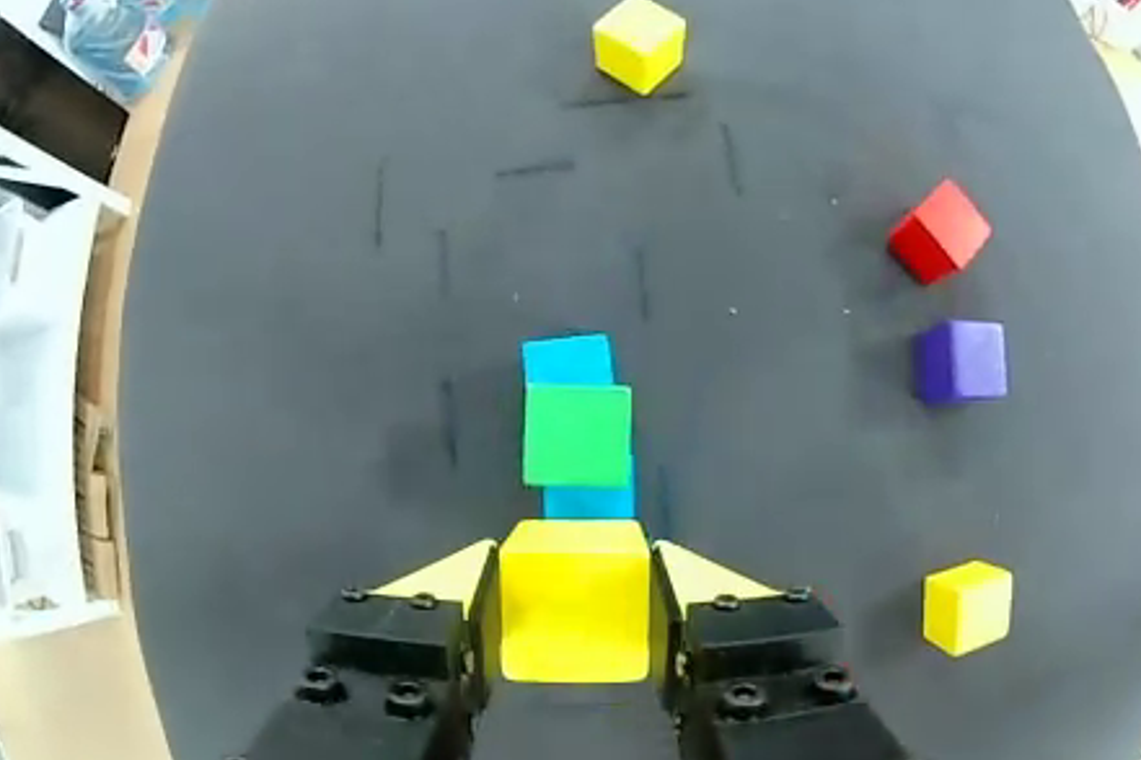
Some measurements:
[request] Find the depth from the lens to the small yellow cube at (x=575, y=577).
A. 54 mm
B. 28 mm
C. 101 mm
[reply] C.
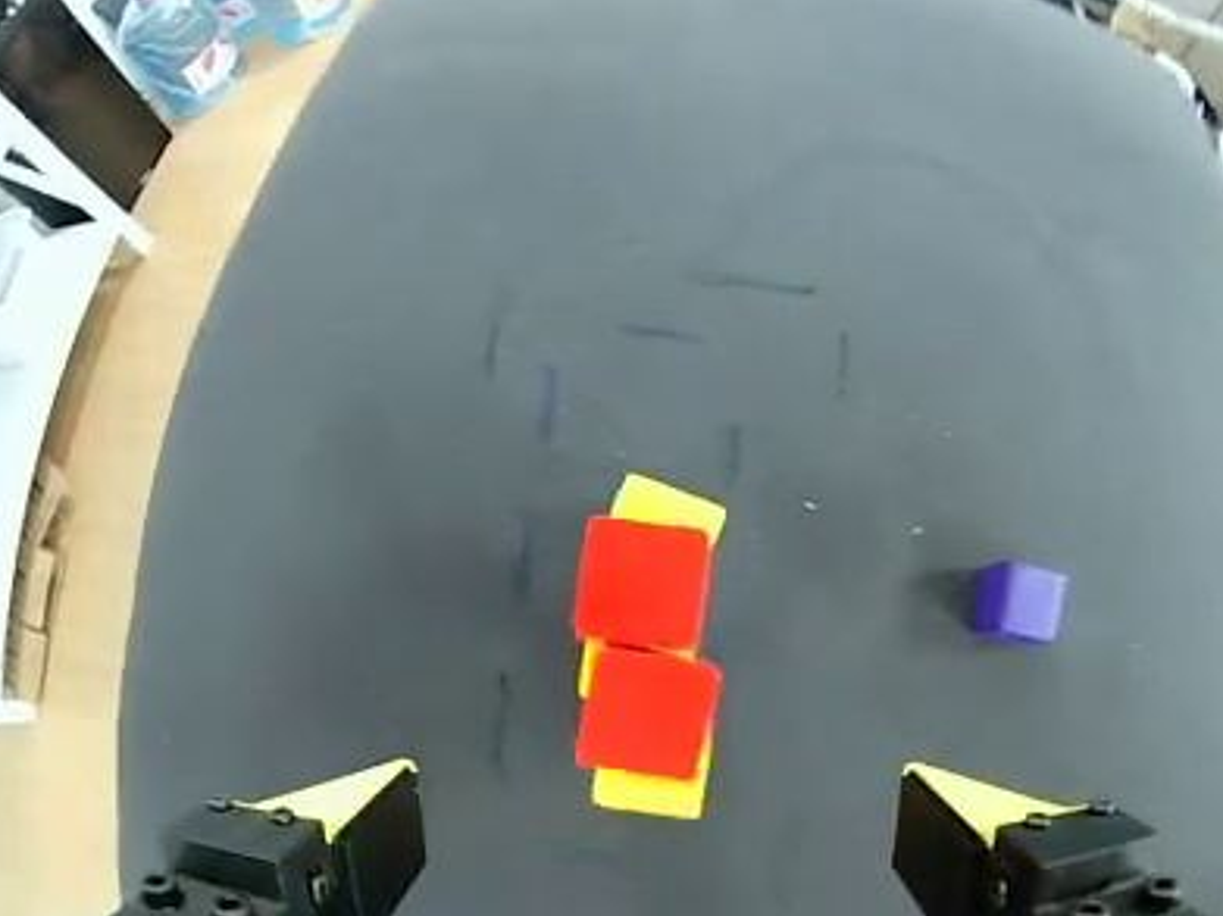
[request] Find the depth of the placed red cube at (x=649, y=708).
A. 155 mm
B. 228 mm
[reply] A.
